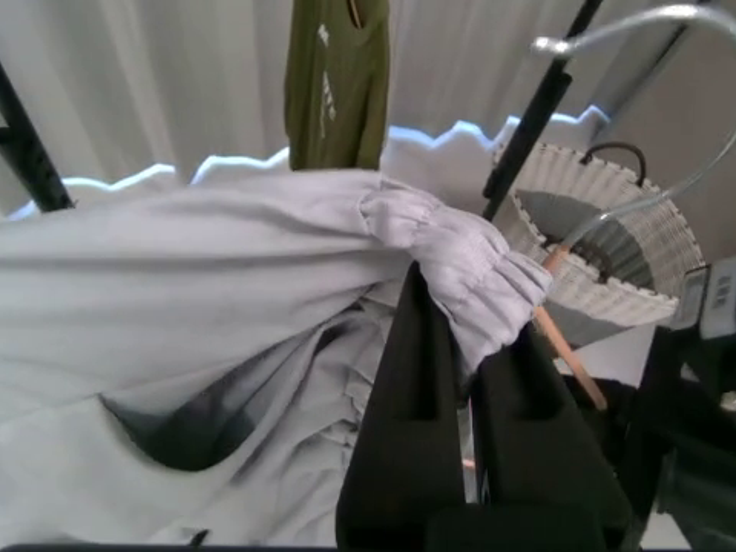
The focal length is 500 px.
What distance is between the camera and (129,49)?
1.124 meters

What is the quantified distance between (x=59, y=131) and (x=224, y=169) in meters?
0.419

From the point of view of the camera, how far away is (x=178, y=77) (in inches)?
47.42

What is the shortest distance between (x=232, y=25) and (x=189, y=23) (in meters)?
0.091

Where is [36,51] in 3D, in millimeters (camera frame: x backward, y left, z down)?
(-1077, 684, -466)

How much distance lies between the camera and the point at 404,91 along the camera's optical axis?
1506mm

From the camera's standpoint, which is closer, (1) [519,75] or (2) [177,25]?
(2) [177,25]

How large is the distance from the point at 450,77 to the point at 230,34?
0.664 m

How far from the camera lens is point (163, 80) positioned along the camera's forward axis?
1187mm

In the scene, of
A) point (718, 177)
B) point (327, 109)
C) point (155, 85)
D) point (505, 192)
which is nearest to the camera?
point (327, 109)

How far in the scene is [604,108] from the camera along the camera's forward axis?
179.3cm

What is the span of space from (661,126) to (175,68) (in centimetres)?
150.7

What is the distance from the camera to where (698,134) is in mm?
1500

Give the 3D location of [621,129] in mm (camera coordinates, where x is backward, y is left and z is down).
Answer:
(-1761, -940, -542)

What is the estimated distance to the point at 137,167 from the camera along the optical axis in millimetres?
1439

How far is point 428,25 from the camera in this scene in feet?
4.286

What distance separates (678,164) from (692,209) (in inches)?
6.19

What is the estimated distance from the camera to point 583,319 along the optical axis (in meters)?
1.078

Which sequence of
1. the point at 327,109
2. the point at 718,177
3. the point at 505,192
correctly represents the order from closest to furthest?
the point at 327,109 < the point at 505,192 < the point at 718,177

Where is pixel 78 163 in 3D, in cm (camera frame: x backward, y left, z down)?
(-135.9, 75.6, -29.6)

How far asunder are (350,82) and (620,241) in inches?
37.66

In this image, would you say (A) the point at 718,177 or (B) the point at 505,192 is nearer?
(B) the point at 505,192
